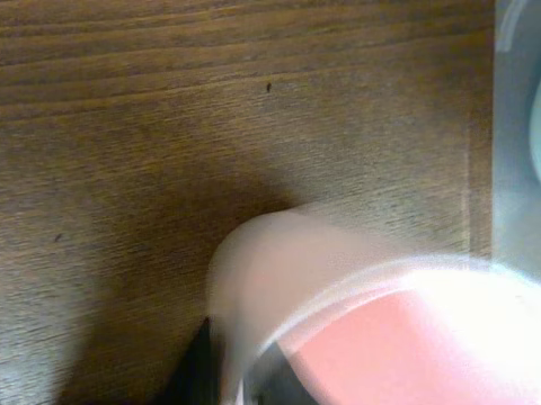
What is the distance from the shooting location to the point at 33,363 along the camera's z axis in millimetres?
135

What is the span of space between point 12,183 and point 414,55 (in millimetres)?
158

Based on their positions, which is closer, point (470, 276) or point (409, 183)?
point (409, 183)

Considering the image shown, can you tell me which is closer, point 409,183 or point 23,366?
point 23,366

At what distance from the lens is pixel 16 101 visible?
0.111m

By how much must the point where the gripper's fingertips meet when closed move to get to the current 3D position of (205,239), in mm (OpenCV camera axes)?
(-16, -19, 49)

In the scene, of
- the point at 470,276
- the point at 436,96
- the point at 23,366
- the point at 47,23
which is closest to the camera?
the point at 47,23

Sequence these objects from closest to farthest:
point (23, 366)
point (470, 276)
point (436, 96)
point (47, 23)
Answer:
point (47, 23) < point (23, 366) < point (436, 96) < point (470, 276)

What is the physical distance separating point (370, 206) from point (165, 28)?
10.8 cm

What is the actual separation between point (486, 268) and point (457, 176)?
0.182 ft

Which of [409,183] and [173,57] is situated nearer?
[173,57]

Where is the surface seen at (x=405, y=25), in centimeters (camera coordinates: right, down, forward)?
(5.2, -6.9, 14.7)

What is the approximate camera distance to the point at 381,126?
0.155 metres

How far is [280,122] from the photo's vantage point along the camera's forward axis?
0.141 meters

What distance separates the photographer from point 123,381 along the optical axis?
0.487 ft

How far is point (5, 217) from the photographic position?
0.390 feet

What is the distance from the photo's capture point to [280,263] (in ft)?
0.451

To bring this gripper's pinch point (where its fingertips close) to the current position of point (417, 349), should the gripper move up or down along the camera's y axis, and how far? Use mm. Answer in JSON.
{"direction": "down", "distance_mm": 20}

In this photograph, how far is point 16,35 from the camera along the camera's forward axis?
10.7 cm

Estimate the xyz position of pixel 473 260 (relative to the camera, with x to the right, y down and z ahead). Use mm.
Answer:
(100, 29, 190)

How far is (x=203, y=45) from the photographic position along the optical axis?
0.126 m

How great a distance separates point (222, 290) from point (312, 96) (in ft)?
0.275

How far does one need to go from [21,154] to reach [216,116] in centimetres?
6.8

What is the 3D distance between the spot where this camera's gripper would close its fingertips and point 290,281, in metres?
0.040

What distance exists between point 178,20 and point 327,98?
0.062 m

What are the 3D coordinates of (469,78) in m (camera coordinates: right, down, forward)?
(0.083, -0.053, 0.162)

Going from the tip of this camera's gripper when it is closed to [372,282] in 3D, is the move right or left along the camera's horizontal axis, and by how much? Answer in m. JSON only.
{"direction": "right", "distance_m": 0.049}
